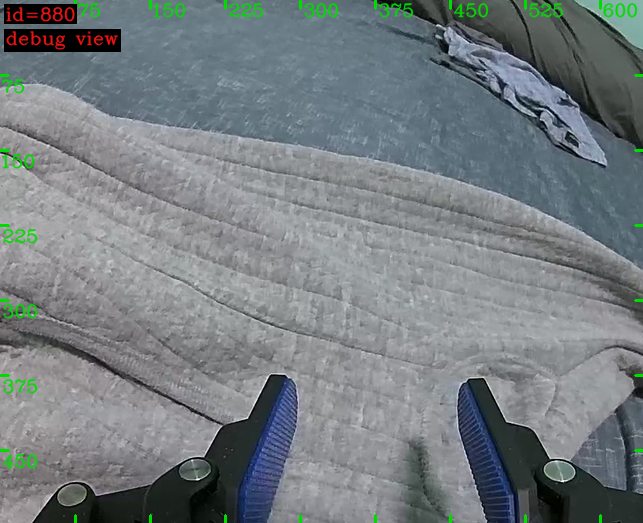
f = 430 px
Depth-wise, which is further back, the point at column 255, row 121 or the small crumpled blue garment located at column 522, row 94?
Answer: small crumpled blue garment located at column 522, row 94
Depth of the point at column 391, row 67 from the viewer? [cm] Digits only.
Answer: 47.8
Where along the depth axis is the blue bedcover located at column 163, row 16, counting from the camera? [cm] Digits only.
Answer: 40.5
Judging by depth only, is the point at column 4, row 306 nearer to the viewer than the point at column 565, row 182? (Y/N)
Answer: Y
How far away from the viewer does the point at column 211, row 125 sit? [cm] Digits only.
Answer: 29.5
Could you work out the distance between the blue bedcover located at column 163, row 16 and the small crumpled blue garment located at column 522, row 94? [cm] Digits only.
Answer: 49.4
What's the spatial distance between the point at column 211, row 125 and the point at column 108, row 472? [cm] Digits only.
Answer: 24.4
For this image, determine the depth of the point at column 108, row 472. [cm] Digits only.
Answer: 11.0
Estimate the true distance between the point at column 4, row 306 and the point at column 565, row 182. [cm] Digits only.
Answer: 53.2
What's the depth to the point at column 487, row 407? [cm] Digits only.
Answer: 10.0
